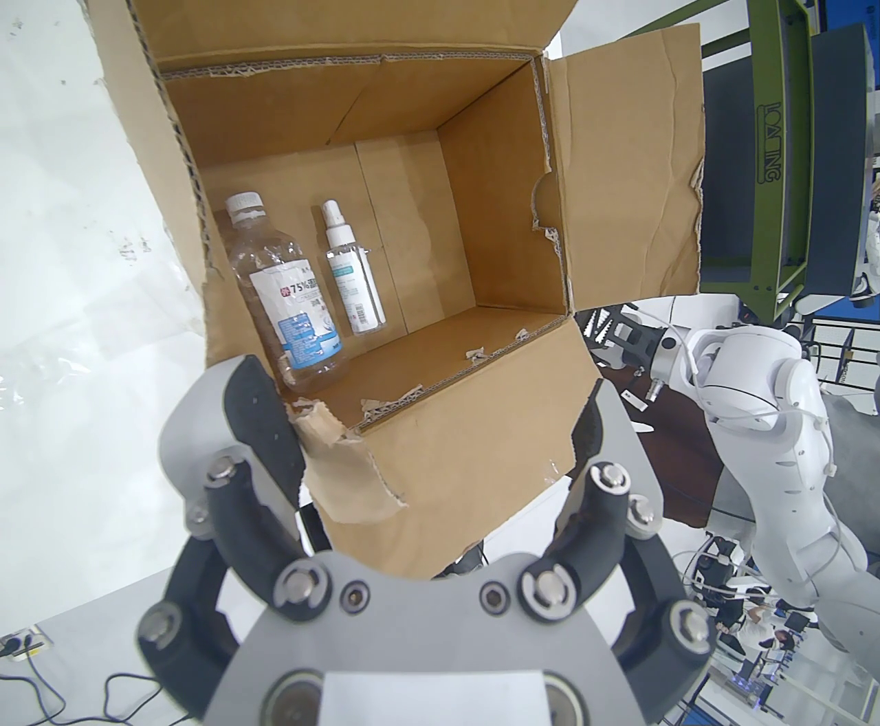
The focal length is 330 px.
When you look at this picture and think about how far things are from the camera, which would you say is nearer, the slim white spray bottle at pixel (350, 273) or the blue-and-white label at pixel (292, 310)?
blue-and-white label

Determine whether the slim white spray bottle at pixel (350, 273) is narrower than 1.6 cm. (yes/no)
no

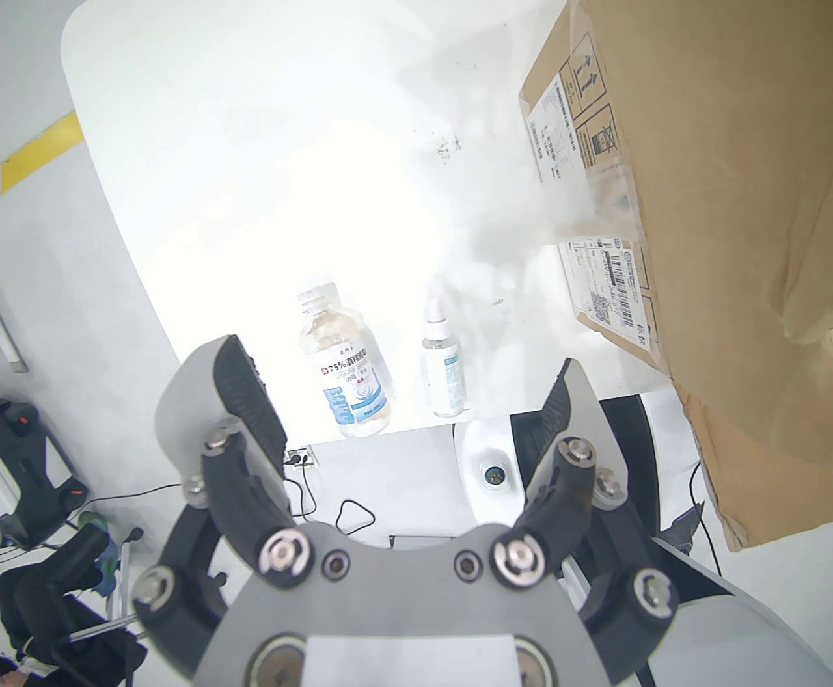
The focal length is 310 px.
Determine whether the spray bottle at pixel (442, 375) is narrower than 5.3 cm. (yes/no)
yes

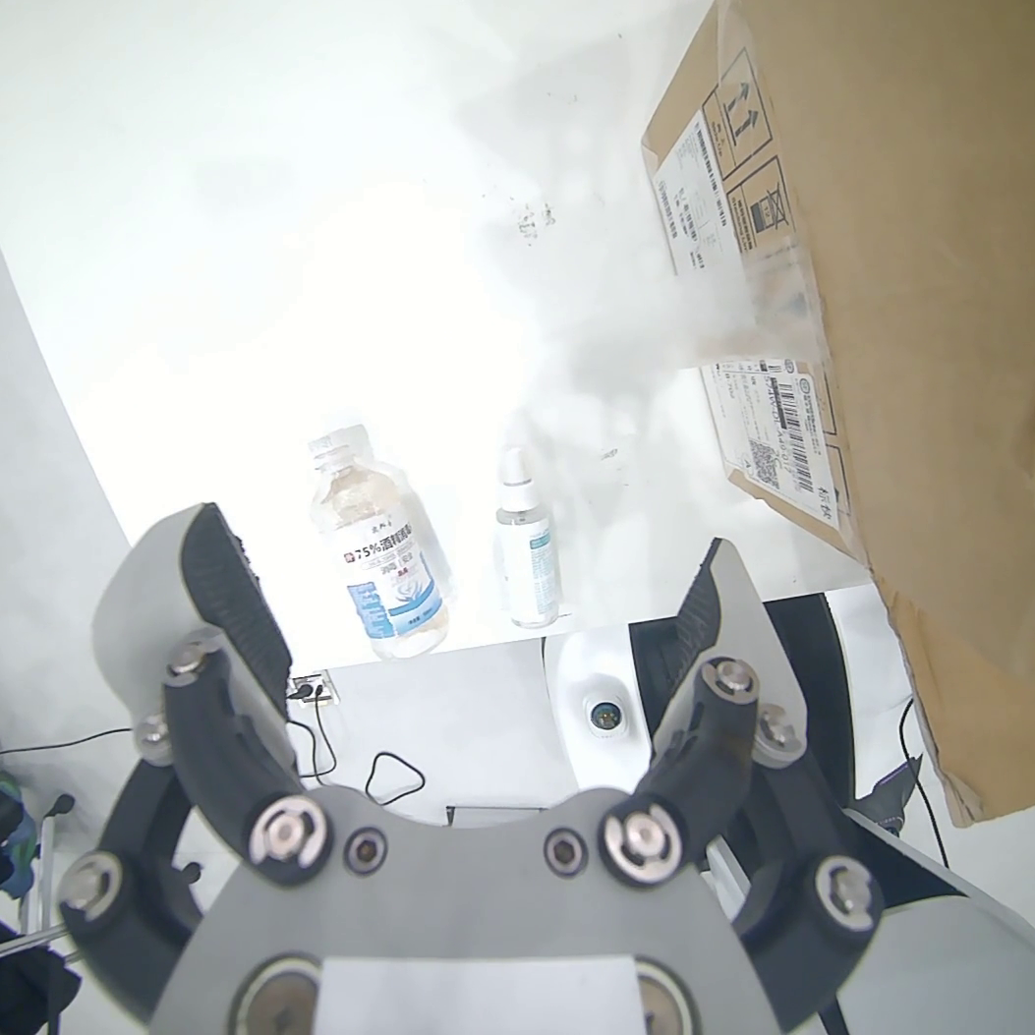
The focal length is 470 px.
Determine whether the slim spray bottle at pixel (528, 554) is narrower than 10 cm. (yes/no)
yes

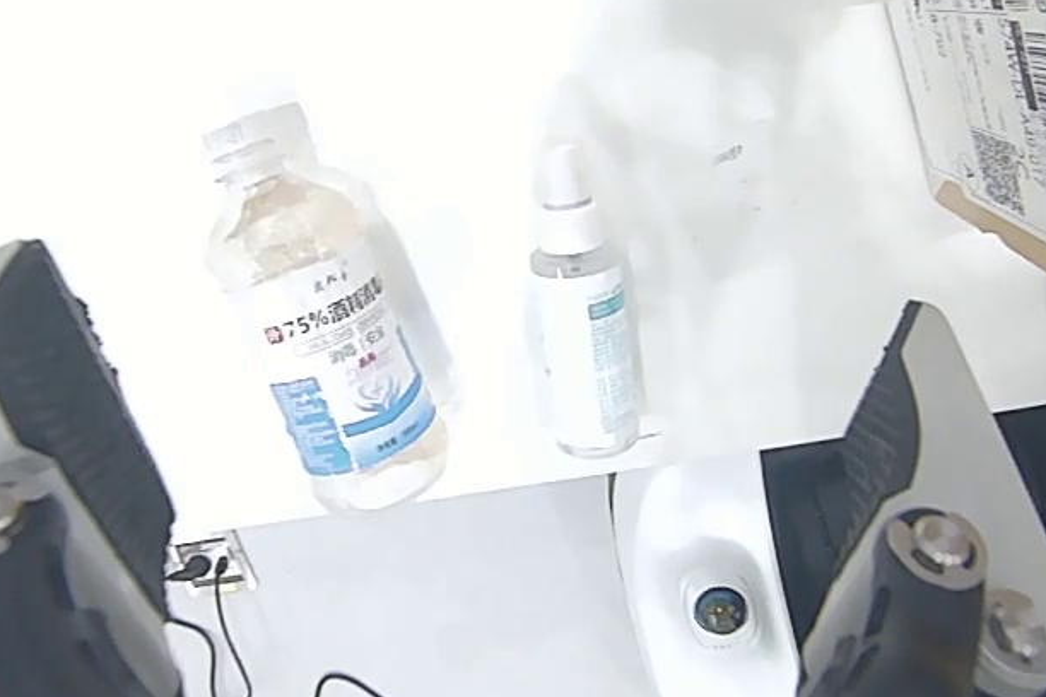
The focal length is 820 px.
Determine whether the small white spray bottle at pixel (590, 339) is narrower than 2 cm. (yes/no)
no

